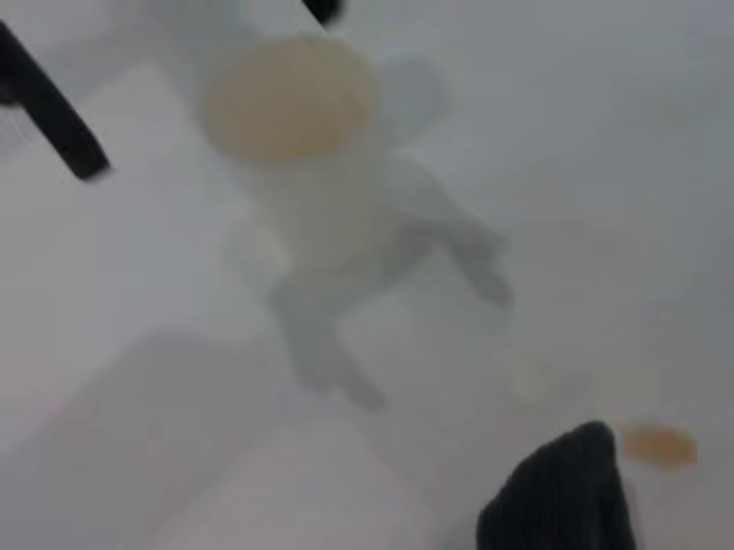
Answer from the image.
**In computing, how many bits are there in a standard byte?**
Eight bits

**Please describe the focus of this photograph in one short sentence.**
The photograph is blurry, with soft edges and little fine detail.

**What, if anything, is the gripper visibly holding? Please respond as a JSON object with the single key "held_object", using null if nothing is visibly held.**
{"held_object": null}

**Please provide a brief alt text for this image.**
Hazy view of pale surface with dark shapes at edges

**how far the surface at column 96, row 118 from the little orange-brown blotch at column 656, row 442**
approximately 33.2 cm

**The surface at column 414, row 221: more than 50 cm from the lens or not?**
no

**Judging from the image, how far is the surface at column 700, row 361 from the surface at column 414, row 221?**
approximately 13.7 cm

